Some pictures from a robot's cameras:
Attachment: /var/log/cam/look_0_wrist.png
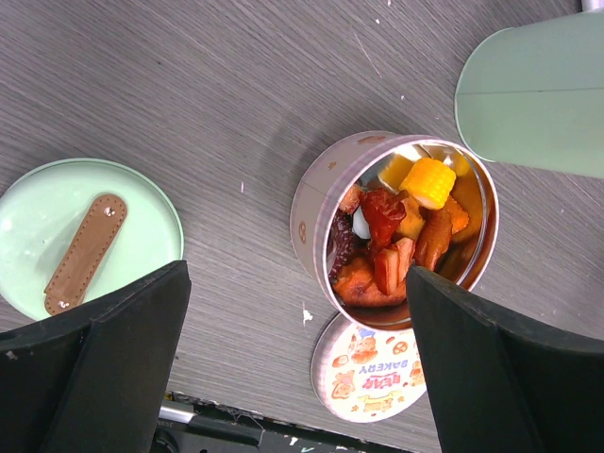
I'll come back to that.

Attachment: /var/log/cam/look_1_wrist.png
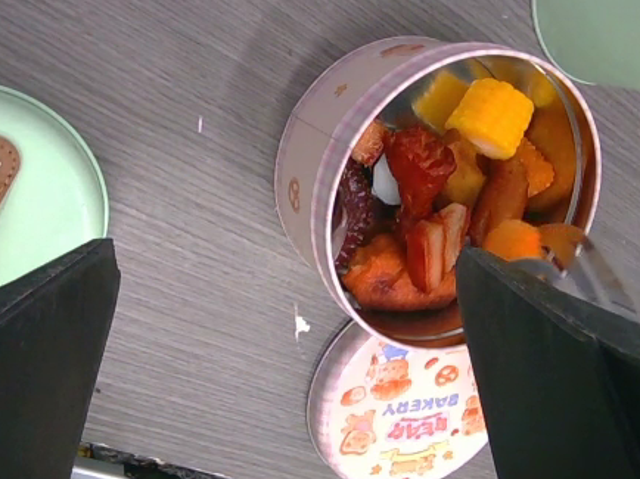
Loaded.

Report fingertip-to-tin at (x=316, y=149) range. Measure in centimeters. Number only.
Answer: 9
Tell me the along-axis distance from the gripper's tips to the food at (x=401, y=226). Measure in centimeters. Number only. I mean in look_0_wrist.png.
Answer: 9
